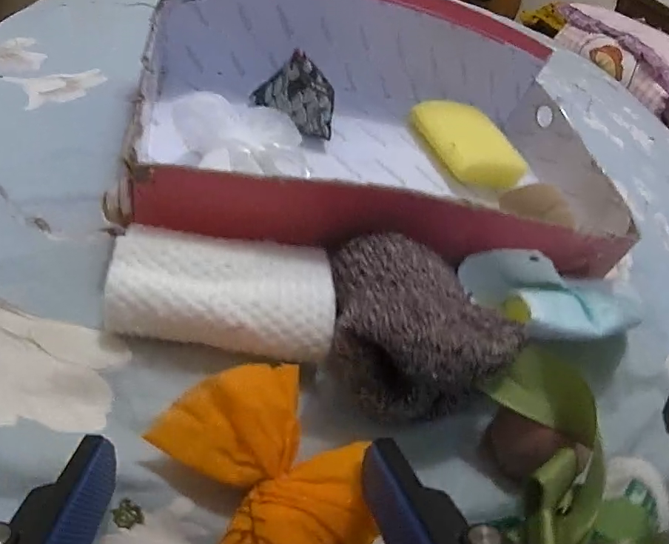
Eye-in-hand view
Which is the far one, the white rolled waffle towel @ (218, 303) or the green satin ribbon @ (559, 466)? white rolled waffle towel
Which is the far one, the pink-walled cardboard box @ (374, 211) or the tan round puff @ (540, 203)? tan round puff
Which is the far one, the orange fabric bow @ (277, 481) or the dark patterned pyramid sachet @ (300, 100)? dark patterned pyramid sachet
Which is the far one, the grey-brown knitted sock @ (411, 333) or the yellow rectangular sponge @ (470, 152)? yellow rectangular sponge
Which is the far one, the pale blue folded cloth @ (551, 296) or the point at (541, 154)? point at (541, 154)
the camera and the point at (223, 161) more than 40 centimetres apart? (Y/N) N
